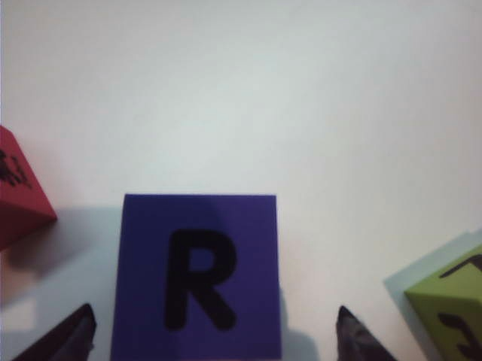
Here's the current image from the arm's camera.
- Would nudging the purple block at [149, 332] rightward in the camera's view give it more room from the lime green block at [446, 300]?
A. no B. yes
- A
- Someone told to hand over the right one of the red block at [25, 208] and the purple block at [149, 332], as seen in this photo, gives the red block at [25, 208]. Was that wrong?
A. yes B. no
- A
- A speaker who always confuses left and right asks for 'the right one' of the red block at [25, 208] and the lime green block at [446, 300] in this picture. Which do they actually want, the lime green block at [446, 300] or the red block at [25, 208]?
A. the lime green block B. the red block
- B
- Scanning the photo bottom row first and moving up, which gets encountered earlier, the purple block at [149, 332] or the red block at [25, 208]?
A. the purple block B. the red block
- A
